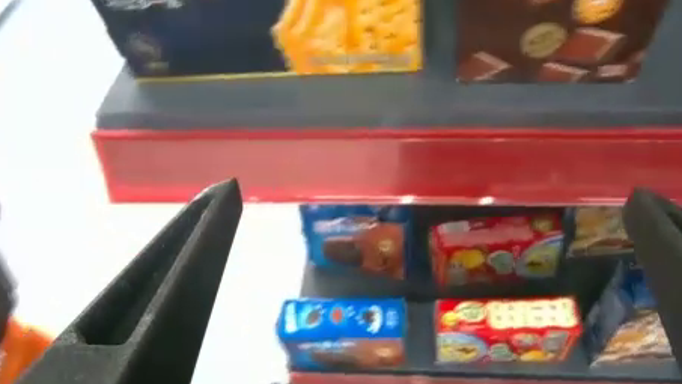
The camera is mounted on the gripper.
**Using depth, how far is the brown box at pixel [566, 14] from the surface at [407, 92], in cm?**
8.3

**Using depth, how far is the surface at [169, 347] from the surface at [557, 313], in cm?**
50.3

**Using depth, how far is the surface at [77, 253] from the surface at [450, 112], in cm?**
150.3

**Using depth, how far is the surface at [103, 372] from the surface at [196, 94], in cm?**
22.3

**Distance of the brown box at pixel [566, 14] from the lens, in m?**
0.215

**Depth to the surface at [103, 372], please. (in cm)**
7.6

